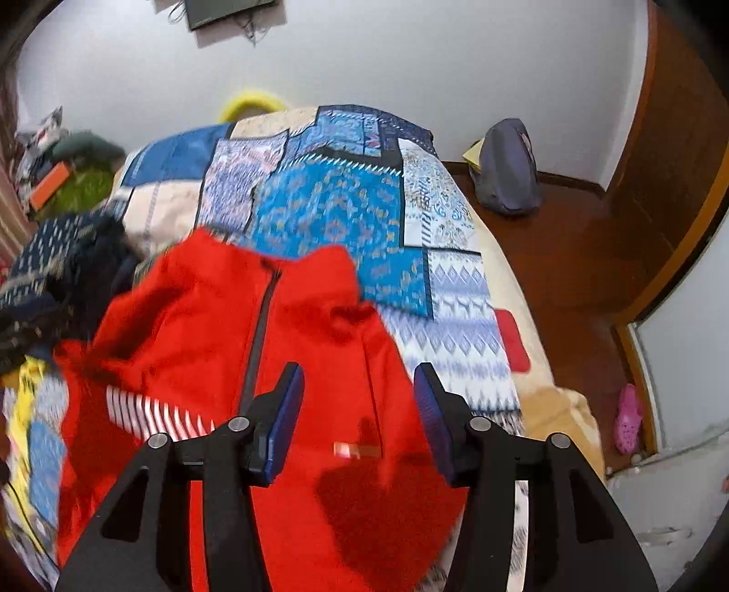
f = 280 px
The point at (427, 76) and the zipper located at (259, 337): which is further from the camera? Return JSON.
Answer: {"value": "point at (427, 76)"}
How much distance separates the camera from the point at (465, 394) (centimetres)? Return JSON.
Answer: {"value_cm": 24.1}
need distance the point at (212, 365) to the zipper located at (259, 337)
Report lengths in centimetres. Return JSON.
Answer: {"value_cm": 5.6}
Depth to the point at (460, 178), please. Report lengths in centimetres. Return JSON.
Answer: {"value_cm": 129.7}
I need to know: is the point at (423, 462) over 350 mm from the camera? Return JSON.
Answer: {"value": false}
